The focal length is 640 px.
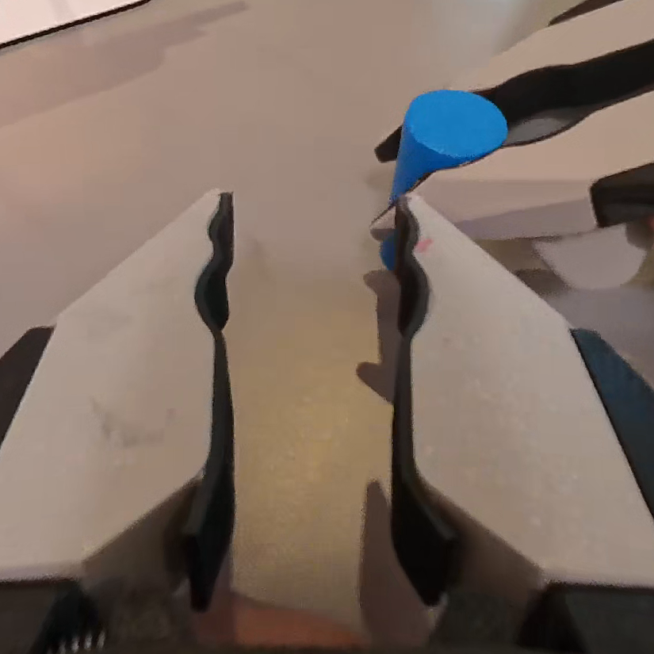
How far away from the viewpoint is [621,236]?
177 millimetres

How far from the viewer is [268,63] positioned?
317 mm

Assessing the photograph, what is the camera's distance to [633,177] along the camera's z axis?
14.5 cm

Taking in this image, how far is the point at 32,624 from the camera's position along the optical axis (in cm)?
6.1

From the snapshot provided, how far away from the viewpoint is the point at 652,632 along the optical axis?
6.2 cm

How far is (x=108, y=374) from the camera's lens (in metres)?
0.086
